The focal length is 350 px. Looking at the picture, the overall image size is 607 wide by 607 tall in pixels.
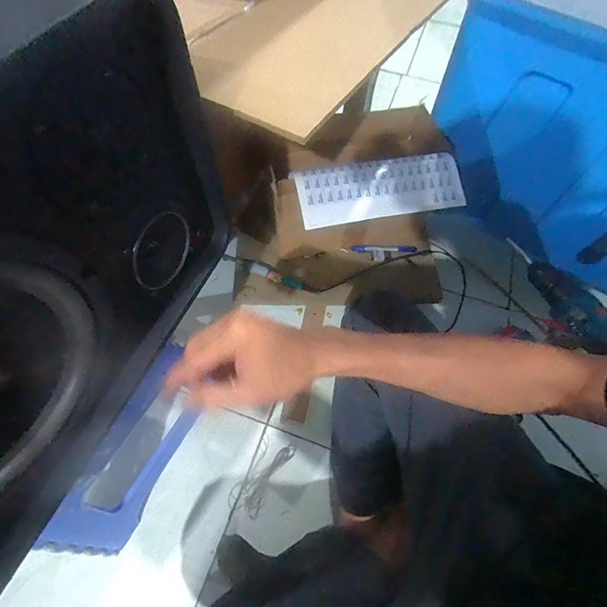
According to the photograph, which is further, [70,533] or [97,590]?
[97,590]

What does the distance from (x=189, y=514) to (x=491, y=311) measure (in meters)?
0.706

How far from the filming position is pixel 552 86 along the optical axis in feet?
1.578

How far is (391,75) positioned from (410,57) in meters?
0.105

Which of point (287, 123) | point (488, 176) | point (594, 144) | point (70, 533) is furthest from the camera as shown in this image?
point (287, 123)

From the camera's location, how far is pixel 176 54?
0.794ft

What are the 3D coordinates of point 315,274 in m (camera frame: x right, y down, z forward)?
(0.023, -0.057, 0.691)

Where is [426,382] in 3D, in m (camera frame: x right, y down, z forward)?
(0.116, 0.074, 0.326)

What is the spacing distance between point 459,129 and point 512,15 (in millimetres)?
174

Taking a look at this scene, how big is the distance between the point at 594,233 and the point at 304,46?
0.610m

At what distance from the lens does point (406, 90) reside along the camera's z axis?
121.7 centimetres

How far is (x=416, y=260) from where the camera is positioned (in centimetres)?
70.6

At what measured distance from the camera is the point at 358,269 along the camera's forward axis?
27.29 inches

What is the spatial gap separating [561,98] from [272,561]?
74.6cm

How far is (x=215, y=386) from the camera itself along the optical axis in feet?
0.897

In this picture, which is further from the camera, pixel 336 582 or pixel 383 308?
pixel 383 308

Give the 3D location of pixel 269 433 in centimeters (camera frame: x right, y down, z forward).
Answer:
(-6.0, 23.1, 61.5)

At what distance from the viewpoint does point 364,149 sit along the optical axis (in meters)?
0.733

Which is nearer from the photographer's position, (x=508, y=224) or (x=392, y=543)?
(x=392, y=543)

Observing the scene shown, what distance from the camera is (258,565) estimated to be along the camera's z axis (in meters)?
0.450

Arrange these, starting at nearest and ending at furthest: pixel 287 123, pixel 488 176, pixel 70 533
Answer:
1. pixel 70 533
2. pixel 488 176
3. pixel 287 123

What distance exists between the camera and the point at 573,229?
594 millimetres

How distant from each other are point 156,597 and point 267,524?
182 mm
